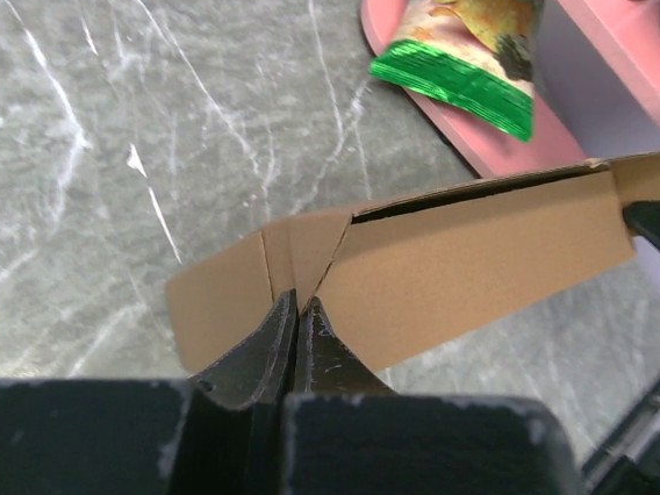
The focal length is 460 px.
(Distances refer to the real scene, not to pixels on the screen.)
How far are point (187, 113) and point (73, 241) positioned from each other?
0.141 meters

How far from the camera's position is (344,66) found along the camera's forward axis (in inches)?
19.03

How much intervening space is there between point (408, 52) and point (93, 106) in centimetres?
28.5

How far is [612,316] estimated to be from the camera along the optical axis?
1.893ft

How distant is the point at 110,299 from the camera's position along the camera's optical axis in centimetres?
30.7

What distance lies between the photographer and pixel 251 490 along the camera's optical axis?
6.2 cm

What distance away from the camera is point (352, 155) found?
1.476 feet

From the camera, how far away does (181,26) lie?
401mm

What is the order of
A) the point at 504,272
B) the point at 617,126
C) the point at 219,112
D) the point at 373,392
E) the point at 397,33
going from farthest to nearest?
the point at 617,126 → the point at 397,33 → the point at 219,112 → the point at 504,272 → the point at 373,392

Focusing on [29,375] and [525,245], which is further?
[29,375]

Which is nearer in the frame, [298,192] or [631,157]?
[631,157]

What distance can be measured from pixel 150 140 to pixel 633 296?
0.627 meters

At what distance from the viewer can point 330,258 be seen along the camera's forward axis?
13.4 cm

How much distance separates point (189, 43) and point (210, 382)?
1.299 ft

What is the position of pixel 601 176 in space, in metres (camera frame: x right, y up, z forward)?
(0.173, 0.046, 0.292)

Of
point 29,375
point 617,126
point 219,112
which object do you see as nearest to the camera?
point 29,375

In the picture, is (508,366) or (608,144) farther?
(608,144)

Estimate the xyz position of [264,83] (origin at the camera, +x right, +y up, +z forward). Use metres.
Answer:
(-0.062, 0.154, 0.426)

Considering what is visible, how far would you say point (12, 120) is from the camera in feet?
1.018

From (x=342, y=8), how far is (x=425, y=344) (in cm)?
44.6

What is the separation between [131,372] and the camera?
11.77 inches

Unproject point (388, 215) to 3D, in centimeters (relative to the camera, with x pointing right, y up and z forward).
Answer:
(2.4, 1.3, 18.9)

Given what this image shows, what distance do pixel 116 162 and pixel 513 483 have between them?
36.1 centimetres
